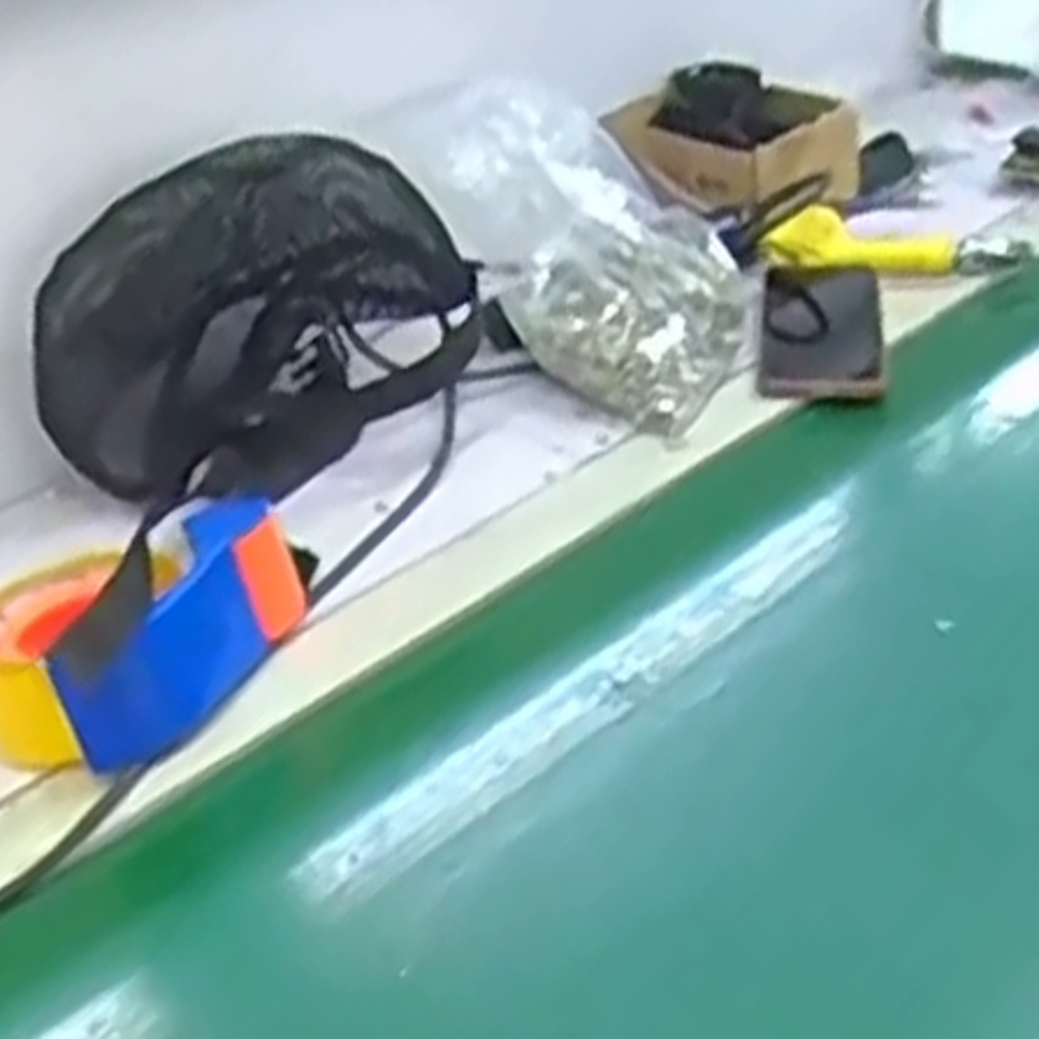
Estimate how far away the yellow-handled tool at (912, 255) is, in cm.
112.0
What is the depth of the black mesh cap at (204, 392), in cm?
92.8
